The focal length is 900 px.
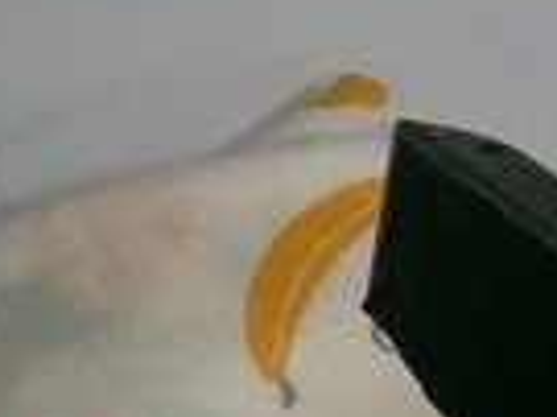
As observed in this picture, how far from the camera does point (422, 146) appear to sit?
107mm

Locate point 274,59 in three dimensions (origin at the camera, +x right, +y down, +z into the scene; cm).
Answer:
(-0.2, -3.2, 20.2)

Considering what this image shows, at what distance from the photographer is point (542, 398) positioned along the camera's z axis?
90 millimetres

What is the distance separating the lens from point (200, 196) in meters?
0.16

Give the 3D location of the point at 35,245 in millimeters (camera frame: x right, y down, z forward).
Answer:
(-42, 6, 150)

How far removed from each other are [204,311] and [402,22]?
0.09 m

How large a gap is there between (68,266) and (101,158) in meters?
0.04

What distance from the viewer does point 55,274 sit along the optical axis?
14.9cm

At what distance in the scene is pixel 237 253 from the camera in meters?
0.16

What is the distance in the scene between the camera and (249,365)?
166 mm

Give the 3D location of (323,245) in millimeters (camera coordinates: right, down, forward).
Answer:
(7, 7, 171)

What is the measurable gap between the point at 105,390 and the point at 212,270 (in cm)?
2.9

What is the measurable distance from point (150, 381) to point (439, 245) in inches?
2.78

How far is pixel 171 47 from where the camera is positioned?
19.4 centimetres

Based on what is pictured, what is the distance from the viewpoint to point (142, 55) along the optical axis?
191 mm

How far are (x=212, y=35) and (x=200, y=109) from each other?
0.059 ft

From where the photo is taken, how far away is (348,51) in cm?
20.9
